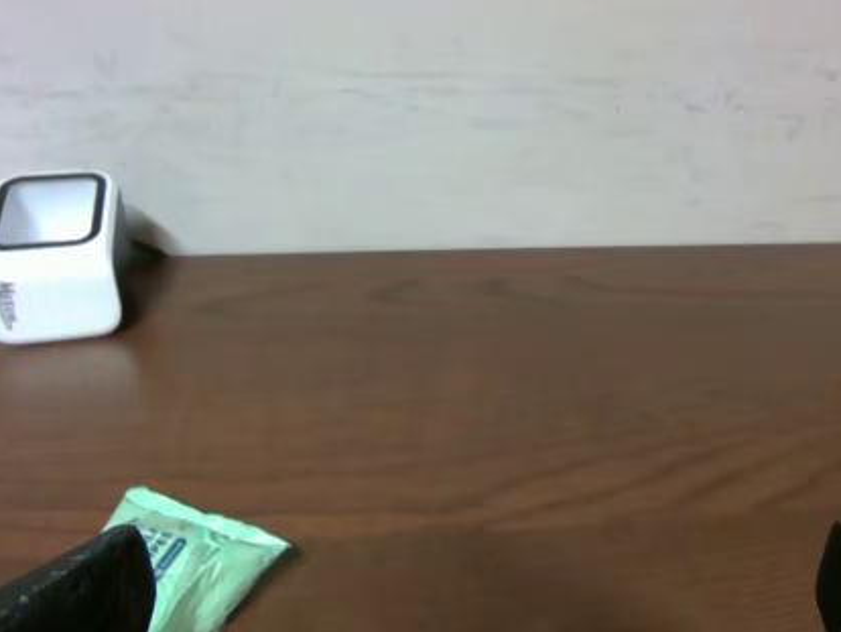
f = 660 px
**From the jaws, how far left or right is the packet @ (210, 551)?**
11.1 cm left

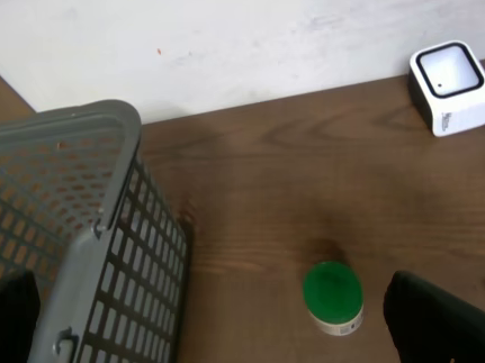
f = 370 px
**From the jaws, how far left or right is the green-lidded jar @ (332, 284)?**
14.2 cm right

